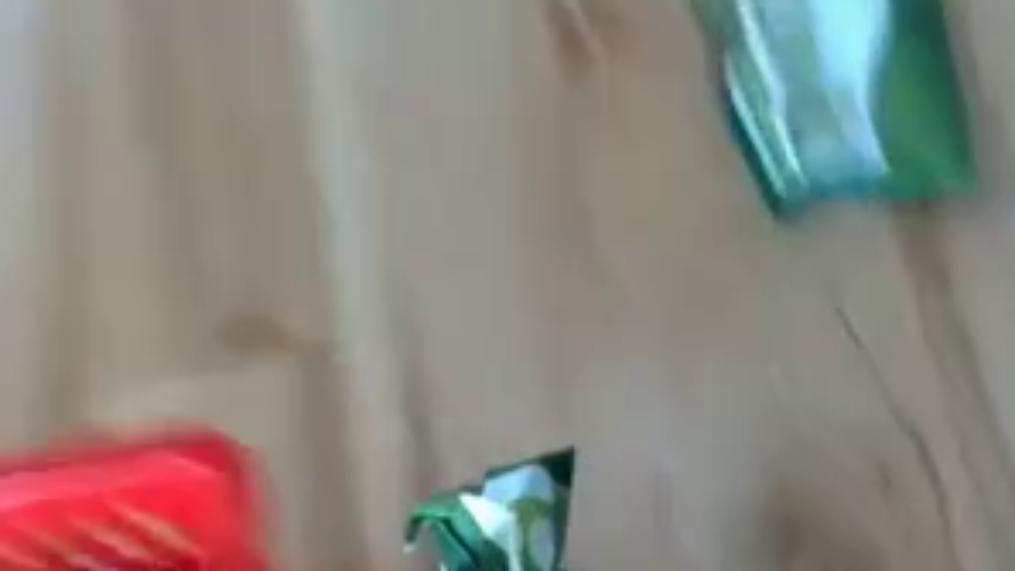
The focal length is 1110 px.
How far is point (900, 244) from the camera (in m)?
0.166
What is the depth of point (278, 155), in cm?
19.8
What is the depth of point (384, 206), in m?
0.190
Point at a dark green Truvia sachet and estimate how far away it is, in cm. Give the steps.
Pixel: (821, 8)
Opposite edges: (727, 96), (951, 49)
Size in pixels = sqrt((951 - 727)**2 + (96 - 49)**2) = 229 px
True size ~ 3.4 cm
Depth = focal length * true size / size in pixels = 1110 * 3.4 / 229 = 16.5 cm
